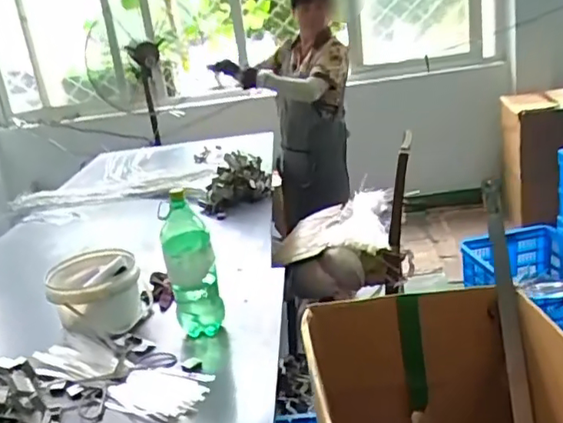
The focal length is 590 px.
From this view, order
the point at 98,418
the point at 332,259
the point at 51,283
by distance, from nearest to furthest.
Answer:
1. the point at 98,418
2. the point at 51,283
3. the point at 332,259

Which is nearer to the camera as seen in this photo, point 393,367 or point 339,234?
point 393,367

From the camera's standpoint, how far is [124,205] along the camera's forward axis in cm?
263.5

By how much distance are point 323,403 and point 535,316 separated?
623mm

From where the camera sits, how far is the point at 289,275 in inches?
76.18

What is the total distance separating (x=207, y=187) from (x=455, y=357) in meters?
1.251

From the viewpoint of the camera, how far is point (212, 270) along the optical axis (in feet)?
4.079

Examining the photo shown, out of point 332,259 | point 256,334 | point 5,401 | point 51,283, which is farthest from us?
point 332,259

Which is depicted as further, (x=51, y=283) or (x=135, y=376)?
(x=51, y=283)

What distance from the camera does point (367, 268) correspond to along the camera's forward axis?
6.408 feet

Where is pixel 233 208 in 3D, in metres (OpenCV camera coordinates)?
(-0.176, -0.013, 2.170)

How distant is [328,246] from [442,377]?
706mm

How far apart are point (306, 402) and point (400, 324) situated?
44.6 centimetres

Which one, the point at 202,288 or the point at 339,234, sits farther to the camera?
the point at 339,234

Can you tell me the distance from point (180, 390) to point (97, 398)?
0.162 metres

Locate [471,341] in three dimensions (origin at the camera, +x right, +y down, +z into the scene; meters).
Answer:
(0.433, 0.294, 1.335)

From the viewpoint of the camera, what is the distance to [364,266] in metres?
1.946

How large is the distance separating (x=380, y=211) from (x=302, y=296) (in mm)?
476

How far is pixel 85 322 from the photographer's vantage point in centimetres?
129.5

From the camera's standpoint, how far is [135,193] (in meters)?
2.688

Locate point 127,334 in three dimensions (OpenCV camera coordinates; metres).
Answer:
(-0.350, 0.279, 1.339)

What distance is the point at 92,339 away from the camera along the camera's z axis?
129.0 cm

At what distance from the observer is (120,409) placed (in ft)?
3.513
